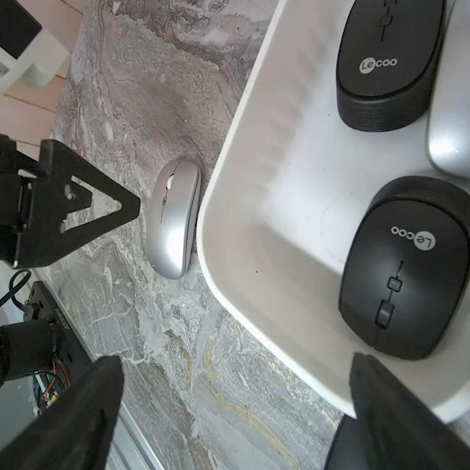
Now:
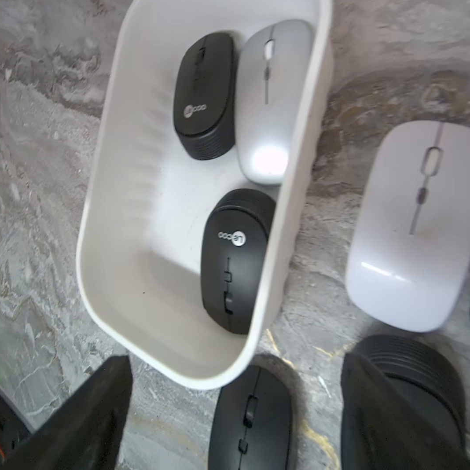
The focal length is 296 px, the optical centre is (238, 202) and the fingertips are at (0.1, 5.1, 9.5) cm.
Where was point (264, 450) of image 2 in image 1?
out of view
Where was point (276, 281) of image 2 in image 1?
out of view
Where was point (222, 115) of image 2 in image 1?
[419, 76]
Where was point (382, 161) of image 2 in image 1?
out of view
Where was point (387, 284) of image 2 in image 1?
out of view
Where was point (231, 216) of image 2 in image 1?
[417, 210]
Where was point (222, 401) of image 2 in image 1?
[345, 426]
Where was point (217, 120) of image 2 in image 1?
[411, 82]
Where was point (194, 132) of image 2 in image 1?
[369, 93]
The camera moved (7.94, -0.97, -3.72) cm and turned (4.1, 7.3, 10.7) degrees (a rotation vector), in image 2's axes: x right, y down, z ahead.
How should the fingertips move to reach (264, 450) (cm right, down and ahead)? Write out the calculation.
Same point in image 1: out of view, so can't triangulate
Estimated depth ~ 18.8 cm
Right of the camera ~ 1.7 cm
Down from the camera ~ 14.7 cm
Offset = (right, down, depth) - fingertips = (1.7, 14.7, 18.8) - (0.1, 5.1, 9.5) = (1.6, 9.6, 9.3) cm
Between the fingers? no
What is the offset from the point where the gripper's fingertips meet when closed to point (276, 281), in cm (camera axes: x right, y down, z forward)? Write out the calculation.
Same point in image 1: out of view, so can't triangulate
Estimated depth ~ 17.3 cm
Right of the camera ~ 2.2 cm
Down from the camera ~ 4.3 cm
Offset = (right, down, depth) - fingertips = (2.2, 4.3, 17.3) - (0.1, 5.1, 9.5) = (2.1, -0.8, 7.8) cm
Between the fingers? no
